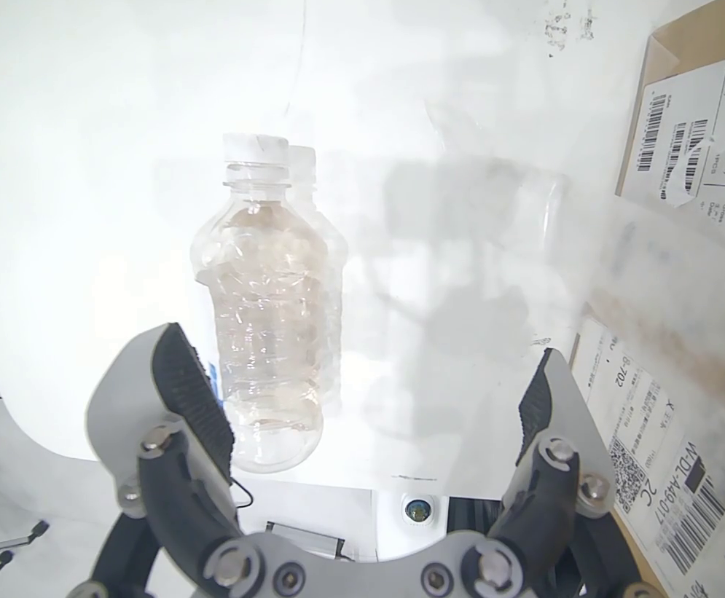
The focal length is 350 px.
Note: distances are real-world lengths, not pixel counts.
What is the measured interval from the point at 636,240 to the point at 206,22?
9.41 inches

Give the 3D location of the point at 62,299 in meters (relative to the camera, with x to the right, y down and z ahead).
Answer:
(-0.213, 0.000, 0.242)

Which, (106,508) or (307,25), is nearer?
(307,25)

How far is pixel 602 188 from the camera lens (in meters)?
0.190

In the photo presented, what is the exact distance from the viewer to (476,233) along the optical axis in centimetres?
20.4

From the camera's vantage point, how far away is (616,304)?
0.582ft

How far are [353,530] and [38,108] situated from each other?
52.05 inches

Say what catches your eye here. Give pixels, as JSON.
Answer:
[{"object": "clear plastic bottle", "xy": [265, 325]}]

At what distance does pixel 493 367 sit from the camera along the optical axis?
9.12 inches

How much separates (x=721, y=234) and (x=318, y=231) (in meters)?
0.181

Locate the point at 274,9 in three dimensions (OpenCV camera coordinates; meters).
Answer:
(-0.043, -0.141, 0.177)

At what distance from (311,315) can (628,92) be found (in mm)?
203

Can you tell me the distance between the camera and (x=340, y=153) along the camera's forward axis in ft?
0.643

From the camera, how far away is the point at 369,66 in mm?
182

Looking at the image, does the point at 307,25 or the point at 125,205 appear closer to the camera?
the point at 307,25

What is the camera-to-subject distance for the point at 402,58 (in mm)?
179

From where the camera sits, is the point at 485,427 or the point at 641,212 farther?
the point at 485,427

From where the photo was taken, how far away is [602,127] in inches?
7.11
